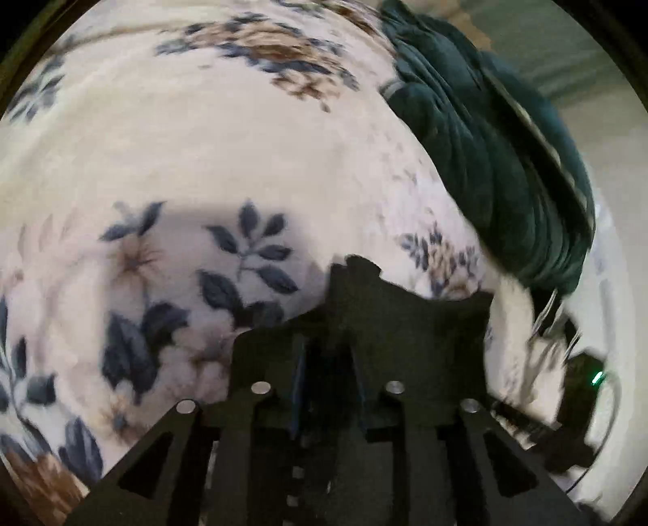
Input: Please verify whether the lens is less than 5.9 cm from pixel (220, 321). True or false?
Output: False
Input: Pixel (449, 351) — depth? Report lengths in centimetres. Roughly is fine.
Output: 20 cm
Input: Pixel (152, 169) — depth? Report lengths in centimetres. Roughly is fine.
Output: 11 cm
